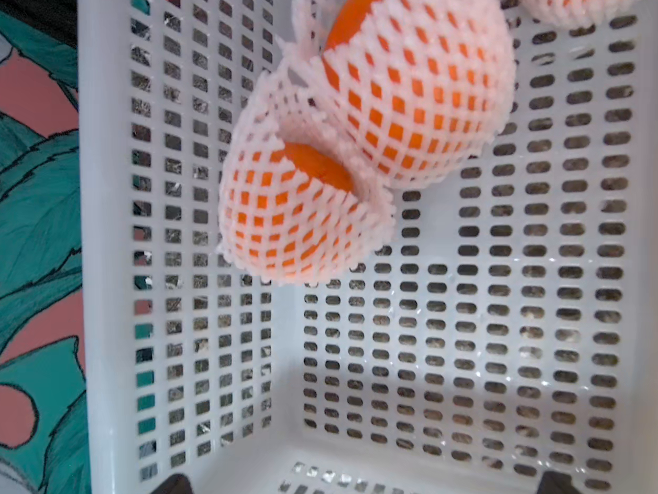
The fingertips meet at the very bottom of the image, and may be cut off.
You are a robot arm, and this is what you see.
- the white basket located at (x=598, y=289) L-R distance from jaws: right by 11.2 centimetres
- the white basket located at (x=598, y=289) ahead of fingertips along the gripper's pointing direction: 8.6 centimetres
